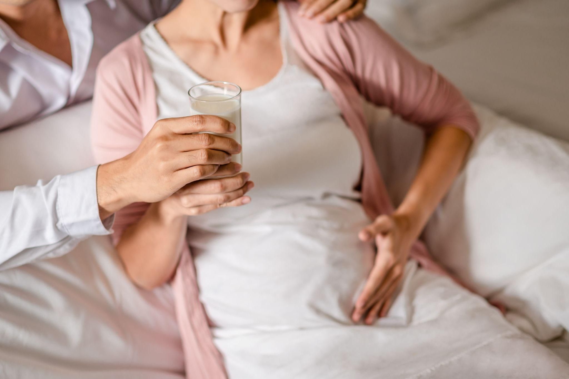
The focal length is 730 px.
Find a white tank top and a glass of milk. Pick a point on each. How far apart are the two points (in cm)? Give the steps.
White tank top: pixel (284, 206), depth ≈ 105.7 cm
Glass of milk: pixel (219, 106), depth ≈ 83.8 cm
Offset across the image ≈ 14.2 cm
Depth offset = 105.7 - 83.8 = 21.9 cm
Total distance = √(offset across the image² + depth offset²) = √(14.2² + 21.9²) = 26.1 cm
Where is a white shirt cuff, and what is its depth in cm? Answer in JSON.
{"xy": [80, 204], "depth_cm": 89.0}
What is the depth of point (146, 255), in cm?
102.2
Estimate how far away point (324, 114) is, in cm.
107.1
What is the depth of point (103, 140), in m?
1.00
